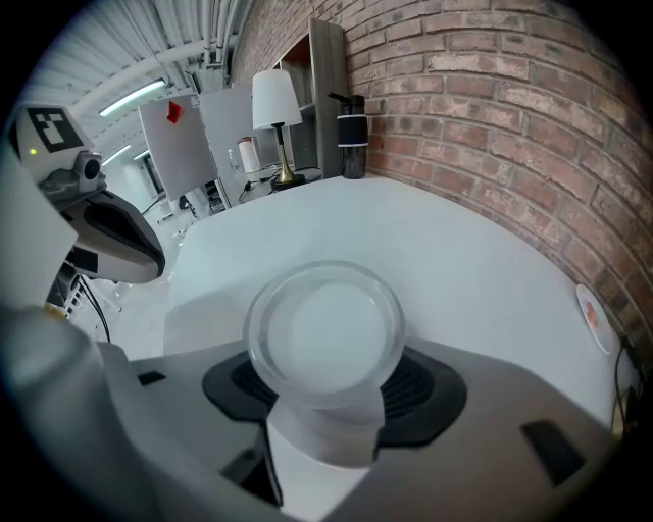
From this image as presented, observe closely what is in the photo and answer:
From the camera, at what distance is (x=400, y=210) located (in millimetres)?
285

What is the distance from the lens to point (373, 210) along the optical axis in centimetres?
28.6

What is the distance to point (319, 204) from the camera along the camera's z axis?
1.050 feet

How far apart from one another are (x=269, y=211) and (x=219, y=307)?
0.23m

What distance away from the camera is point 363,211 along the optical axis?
28.5 cm

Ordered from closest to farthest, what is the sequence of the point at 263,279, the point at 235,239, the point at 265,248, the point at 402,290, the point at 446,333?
the point at 446,333
the point at 402,290
the point at 263,279
the point at 265,248
the point at 235,239

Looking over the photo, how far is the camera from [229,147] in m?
1.08

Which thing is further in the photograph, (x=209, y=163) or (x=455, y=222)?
(x=209, y=163)

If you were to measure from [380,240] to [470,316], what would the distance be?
0.487 ft

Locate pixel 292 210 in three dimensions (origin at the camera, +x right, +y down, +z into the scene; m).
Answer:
(-0.082, -0.104, 0.307)

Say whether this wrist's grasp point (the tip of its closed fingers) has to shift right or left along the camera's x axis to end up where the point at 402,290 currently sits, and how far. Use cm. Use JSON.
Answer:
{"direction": "right", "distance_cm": 8.2}

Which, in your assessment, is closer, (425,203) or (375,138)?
(425,203)

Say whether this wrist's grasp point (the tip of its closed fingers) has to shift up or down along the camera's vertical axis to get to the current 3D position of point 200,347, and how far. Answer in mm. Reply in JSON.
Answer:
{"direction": "down", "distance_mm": 36}

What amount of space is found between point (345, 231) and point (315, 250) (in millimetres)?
60

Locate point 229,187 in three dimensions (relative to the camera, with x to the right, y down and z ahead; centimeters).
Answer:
(-101.1, -72.6, 127.9)

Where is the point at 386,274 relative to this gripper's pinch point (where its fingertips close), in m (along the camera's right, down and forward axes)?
(0.069, -0.037, 0.064)

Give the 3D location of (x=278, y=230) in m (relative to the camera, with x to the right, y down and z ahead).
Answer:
(-0.091, -0.051, 0.253)

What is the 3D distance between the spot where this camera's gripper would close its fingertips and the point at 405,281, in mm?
108

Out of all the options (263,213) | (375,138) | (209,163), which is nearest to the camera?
(263,213)

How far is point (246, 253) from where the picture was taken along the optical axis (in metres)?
0.21

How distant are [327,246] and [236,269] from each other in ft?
0.42

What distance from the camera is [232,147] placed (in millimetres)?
1095

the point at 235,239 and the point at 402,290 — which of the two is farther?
the point at 235,239

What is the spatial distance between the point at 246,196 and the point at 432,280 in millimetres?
587

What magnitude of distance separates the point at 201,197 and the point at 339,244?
2929 millimetres

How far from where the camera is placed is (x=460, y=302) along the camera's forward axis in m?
0.13

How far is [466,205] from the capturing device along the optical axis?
0.974ft
